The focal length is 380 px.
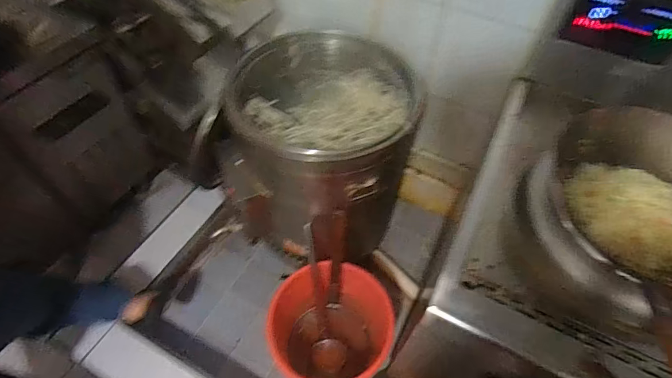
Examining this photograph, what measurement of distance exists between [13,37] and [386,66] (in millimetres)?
942

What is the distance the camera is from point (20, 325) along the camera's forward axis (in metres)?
0.78

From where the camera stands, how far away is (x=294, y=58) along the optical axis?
3.808ft

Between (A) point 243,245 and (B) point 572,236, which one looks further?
(A) point 243,245

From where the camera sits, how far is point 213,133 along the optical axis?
1.15 metres

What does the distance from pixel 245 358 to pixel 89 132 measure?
0.90 metres

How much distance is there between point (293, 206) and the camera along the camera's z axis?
129.0cm

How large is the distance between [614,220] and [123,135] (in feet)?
4.83

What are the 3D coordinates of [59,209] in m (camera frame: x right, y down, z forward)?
(-0.904, 0.069, 1.243)

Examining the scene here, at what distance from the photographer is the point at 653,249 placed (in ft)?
2.23

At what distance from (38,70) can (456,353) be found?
1489 mm

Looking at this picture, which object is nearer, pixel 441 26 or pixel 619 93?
pixel 619 93

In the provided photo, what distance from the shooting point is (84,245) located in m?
1.38

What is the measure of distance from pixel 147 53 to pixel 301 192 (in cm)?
66.7

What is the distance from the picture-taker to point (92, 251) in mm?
1408

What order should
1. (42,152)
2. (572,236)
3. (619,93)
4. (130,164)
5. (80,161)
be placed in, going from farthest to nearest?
1. (130,164)
2. (80,161)
3. (42,152)
4. (619,93)
5. (572,236)

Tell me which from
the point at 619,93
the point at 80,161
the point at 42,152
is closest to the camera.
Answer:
the point at 619,93

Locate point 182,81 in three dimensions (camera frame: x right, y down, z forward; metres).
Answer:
(-0.542, -0.381, 1.347)

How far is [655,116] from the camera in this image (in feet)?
2.47

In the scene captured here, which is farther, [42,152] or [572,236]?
[42,152]

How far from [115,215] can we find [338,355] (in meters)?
0.98

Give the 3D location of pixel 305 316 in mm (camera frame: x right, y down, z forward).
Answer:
(-100, 413, 1235)

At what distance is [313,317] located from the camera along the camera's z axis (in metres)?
1.24
